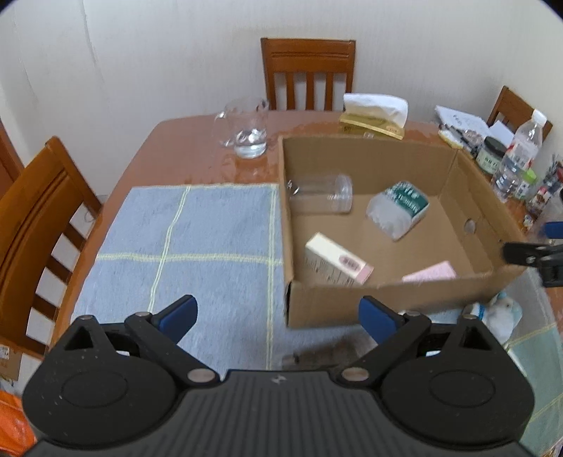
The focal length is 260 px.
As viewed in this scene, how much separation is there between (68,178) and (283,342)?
50.7cm

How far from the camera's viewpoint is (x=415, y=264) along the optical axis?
31.7 cm

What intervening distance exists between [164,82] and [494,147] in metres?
1.231

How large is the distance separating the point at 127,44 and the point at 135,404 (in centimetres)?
129.2

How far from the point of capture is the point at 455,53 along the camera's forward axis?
0.792m

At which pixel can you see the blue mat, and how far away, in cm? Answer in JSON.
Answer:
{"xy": [183, 246], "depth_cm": 33.9}

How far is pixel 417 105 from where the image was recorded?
1.047m

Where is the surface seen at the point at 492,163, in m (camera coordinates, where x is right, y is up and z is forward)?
(0.489, 0.165, 0.432)

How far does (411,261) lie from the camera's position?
1.054 ft

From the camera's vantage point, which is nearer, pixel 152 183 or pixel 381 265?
pixel 381 265

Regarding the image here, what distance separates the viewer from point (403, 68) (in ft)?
2.976

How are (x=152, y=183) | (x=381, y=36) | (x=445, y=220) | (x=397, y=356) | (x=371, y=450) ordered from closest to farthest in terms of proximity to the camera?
(x=371, y=450)
(x=397, y=356)
(x=445, y=220)
(x=152, y=183)
(x=381, y=36)

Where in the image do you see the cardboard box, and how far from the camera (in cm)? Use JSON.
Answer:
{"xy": [334, 304], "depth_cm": 20.8}

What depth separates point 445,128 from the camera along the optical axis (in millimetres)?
579

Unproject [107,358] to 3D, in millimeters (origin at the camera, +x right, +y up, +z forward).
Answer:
(-49, -35, 57)

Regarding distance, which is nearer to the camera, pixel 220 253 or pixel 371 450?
pixel 371 450

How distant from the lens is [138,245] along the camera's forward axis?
0.341m

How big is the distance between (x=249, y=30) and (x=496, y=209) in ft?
3.414

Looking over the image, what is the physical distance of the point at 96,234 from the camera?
1.177 feet
